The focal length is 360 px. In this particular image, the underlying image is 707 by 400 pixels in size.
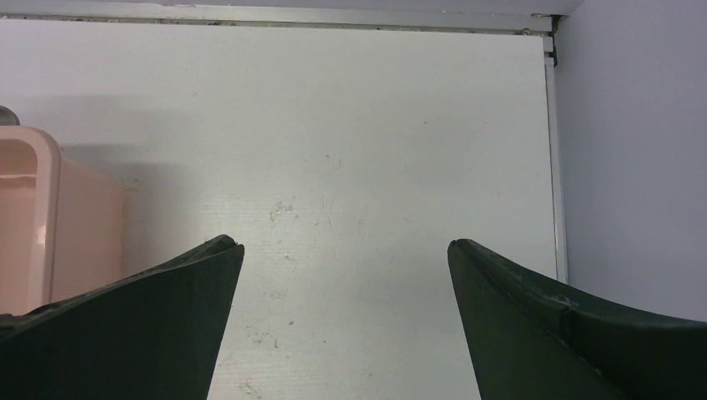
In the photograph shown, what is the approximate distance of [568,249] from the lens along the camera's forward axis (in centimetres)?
45.4

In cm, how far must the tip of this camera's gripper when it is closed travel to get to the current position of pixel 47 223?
26.9

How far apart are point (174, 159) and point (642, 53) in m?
0.52

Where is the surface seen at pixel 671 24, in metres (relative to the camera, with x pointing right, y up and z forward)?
(0.292, 0.159, 0.326)

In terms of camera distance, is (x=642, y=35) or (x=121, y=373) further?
(x=642, y=35)

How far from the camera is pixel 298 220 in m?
0.42

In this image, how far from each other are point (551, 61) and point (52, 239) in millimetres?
578

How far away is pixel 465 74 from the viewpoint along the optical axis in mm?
454

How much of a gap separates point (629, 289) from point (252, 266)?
406 mm

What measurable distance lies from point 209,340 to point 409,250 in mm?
328

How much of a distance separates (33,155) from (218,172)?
0.17 meters

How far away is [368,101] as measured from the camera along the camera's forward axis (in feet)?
1.46

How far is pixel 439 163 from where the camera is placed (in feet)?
1.44

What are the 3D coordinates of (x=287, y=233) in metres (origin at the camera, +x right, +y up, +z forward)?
(-0.074, -0.040, 0.423)

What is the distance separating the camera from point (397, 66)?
453mm

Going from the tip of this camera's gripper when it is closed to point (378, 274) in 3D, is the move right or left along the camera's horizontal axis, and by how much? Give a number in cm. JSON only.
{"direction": "right", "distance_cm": 3.6}

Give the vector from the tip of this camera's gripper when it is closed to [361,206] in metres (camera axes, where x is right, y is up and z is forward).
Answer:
(0.016, 0.010, 0.280)

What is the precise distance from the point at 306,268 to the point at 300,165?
0.400 ft

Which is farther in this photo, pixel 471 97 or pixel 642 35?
pixel 471 97

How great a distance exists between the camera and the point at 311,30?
1.496ft

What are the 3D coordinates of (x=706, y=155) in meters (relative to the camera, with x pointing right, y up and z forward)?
(0.293, 0.036, 0.294)

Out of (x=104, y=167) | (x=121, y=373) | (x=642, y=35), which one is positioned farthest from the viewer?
(x=104, y=167)

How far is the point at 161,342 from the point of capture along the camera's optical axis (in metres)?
0.09

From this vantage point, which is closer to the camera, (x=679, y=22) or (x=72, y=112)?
(x=679, y=22)

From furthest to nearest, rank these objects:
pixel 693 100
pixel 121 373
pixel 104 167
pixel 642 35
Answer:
1. pixel 104 167
2. pixel 642 35
3. pixel 693 100
4. pixel 121 373

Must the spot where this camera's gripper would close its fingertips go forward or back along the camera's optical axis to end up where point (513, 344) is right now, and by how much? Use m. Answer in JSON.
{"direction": "back", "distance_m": 0.056}

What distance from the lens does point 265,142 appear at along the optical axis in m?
0.44
